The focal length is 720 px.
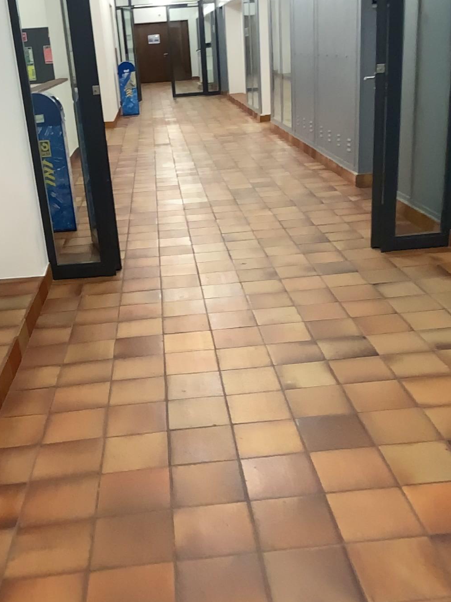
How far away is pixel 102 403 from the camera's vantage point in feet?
9.77

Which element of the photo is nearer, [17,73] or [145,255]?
[17,73]

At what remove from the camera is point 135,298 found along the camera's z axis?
4.18m

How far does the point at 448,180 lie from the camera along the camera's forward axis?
4.74m

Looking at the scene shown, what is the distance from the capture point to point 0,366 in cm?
320

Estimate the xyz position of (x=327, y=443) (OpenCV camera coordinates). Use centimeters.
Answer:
(37, 52, 258)

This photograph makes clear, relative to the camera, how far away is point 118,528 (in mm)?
2191

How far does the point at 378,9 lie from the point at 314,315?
2023 millimetres

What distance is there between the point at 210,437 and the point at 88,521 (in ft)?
2.00

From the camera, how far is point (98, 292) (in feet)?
14.2

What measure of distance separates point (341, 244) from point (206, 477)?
9.24ft

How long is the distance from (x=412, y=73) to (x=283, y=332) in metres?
2.23

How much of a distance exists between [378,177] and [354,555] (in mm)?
3214

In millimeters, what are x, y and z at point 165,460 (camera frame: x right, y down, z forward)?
(-212, 570, 2538)

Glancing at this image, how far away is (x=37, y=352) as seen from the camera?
3520 mm

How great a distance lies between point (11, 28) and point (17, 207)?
97 centimetres

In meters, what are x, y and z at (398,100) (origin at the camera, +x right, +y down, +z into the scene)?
(1.09, -1.26, 4.63)

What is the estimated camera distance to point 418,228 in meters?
5.06

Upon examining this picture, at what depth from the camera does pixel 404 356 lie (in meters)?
3.24
